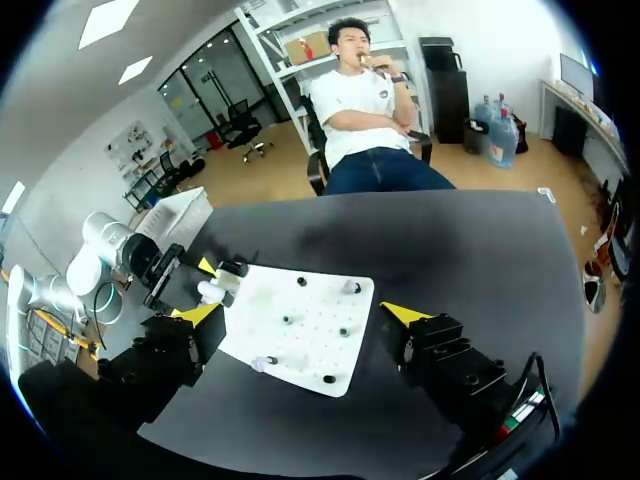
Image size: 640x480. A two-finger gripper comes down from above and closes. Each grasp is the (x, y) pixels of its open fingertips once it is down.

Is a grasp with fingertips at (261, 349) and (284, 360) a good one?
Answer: No

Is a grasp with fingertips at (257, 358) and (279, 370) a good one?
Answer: Yes

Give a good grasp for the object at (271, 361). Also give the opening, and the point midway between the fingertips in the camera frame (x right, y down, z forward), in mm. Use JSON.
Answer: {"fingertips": [[261, 347], [274, 385]], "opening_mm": 57, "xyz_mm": [-52, 170, 230]}

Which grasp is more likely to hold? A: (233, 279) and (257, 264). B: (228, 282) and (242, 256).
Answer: B

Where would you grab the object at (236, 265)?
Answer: [[230, 279], [241, 259]]

